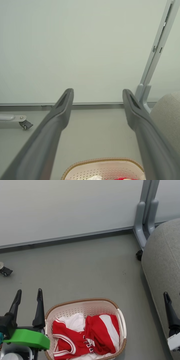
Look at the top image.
Q: Give the depth of the surface at <146, 79> relative to the camera.
A: Maybe 83.7cm.
Q: Give the depth of the surface at <139, 75> relative to the camera.
A: Maybe 81.2cm.
Q: Give the depth of the surface at <147, 80> relative to the camera.
A: Maybe 83.9cm.
Q: Give the depth of the surface at <77, 129> relative to the camera.
A: Maybe 74.0cm.
Q: Give the depth of the surface at <117, 140> relative to the camera.
A: Maybe 70.2cm.
Q: Give the depth of the surface at <104, 51> relative to the camera.
A: Maybe 68.1cm.
